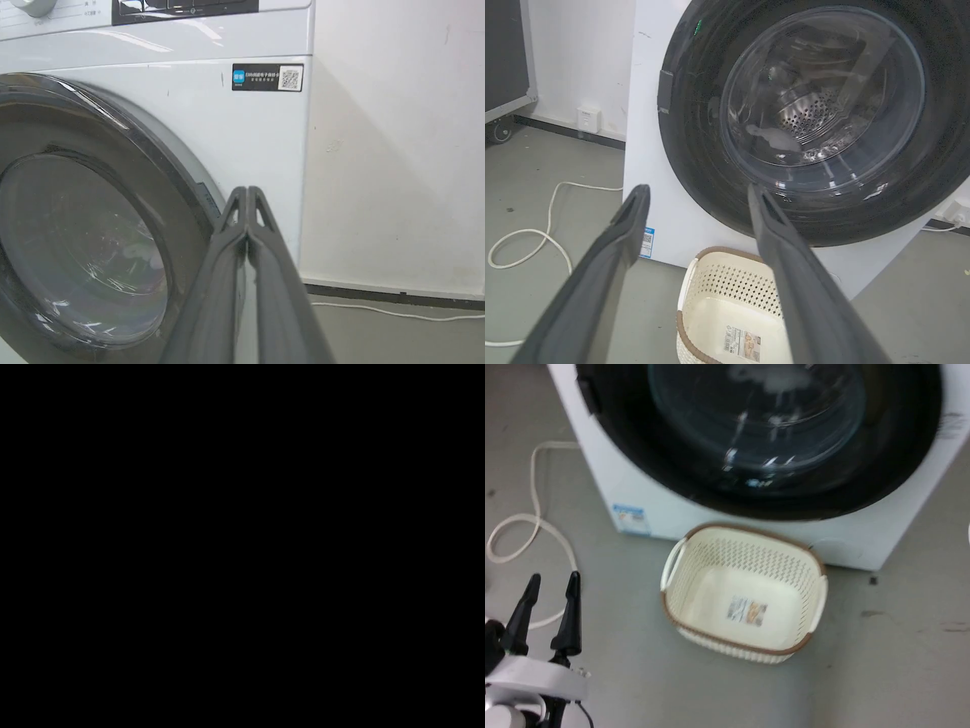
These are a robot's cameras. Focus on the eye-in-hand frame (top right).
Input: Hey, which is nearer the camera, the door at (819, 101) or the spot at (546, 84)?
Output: It's the door at (819, 101).
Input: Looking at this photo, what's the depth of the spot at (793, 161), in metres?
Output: Looks like 0.498 metres.
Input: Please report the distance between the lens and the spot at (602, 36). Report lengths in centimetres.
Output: The camera is 83.1 centimetres from the spot at (602, 36).
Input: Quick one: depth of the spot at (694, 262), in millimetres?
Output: Estimated at 505 millimetres.
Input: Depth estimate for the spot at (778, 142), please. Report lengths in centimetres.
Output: 48.1 centimetres, roughly.
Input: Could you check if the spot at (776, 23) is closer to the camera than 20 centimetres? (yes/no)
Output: no
